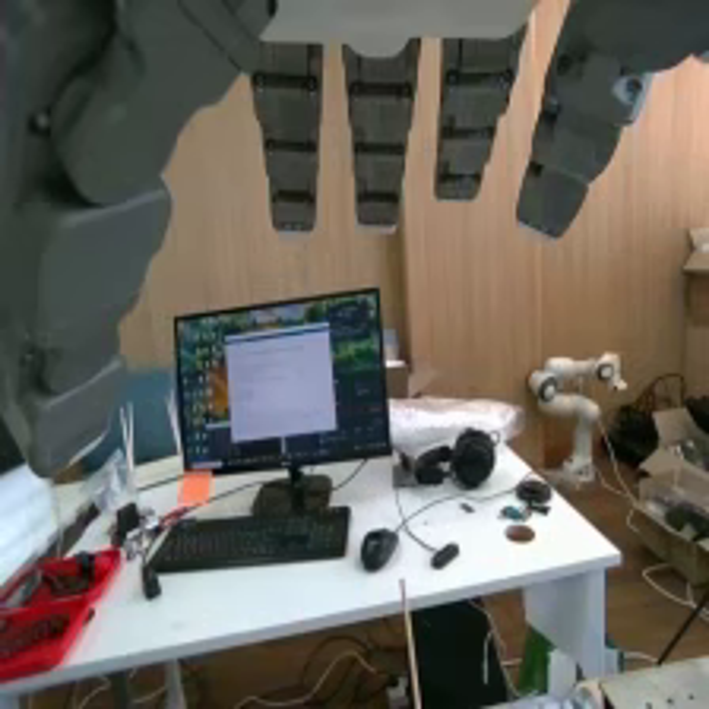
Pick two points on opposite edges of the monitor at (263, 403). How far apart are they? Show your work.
Real size ≈ 52.1 cm
Edge pixels: (182, 411), (384, 393)
Size in pixels = √((384 - 182)² + (411 - 393)²) = 203 px
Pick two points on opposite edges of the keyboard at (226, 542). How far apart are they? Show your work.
Real size ≈ 43.6 cm
Edge pixels: (158, 548), (347, 532)
Size in pixels = √((347 - 158)² + (548 - 532)²) = 190 px
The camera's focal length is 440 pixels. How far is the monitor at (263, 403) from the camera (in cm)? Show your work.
Distance = focal length × real size / size in pixels = 440 × 52.1 / 203 = 112.9 cm
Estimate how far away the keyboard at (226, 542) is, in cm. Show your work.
Distance = focal length × real size / size in pixels = 440 × 43.6 / 190 = 101.0 cm
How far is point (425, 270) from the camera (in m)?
2.573
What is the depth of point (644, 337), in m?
2.838
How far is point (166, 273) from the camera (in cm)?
264.3
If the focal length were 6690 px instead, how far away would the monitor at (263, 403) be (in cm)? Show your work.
Distance = focal length × real size / size in pixels = 6690 × 52.1 / 203 = 1717.0 cm
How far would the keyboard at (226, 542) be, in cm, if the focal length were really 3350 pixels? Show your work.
Distance = focal length × real size / size in pixels = 3350 × 43.6 / 190 = 768.7 cm
